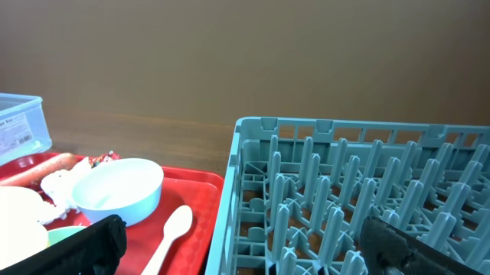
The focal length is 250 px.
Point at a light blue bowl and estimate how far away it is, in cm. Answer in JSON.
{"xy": [118, 190], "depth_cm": 38.4}
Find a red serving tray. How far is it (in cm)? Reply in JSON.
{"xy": [193, 186], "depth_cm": 41.1}
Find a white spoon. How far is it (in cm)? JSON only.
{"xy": [178, 224], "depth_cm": 32.2}
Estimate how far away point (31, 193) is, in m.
0.352
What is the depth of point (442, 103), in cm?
53.6
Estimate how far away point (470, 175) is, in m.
0.376
